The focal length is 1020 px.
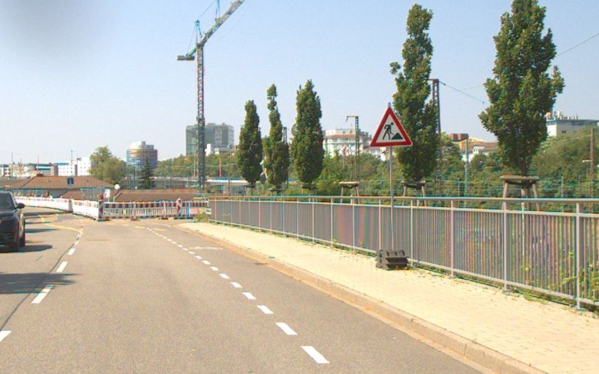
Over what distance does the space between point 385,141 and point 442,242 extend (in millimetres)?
2256

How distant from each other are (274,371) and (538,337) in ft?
9.54

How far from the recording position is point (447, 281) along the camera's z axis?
16365mm

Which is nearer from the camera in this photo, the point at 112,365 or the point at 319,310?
the point at 112,365

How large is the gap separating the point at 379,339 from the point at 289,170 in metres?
35.7

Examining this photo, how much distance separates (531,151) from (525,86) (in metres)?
1.26

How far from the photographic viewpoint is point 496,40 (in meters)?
18.9

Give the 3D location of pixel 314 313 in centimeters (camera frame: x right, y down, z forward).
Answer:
(19, 159, 1337)

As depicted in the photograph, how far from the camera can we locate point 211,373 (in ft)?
29.2

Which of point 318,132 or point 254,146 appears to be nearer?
point 318,132

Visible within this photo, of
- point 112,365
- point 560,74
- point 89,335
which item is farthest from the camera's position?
point 560,74

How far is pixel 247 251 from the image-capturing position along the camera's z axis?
2786 cm

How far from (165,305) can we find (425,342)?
4679mm

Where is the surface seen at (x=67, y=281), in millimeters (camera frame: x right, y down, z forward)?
(-4133, 1603, 17829)

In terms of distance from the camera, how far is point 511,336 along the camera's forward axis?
1040 centimetres

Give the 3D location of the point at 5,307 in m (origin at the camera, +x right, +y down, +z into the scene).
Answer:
(-4.06, 1.58, 13.79)

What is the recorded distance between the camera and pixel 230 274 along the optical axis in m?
20.0

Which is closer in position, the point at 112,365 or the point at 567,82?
the point at 112,365

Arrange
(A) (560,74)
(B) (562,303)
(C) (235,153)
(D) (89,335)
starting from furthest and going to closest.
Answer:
1. (C) (235,153)
2. (A) (560,74)
3. (B) (562,303)
4. (D) (89,335)

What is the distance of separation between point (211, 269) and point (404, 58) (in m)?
8.10

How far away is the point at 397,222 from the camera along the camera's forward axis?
69.3 ft

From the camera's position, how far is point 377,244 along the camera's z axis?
22.8 metres

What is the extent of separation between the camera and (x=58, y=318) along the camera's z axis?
41.0 ft
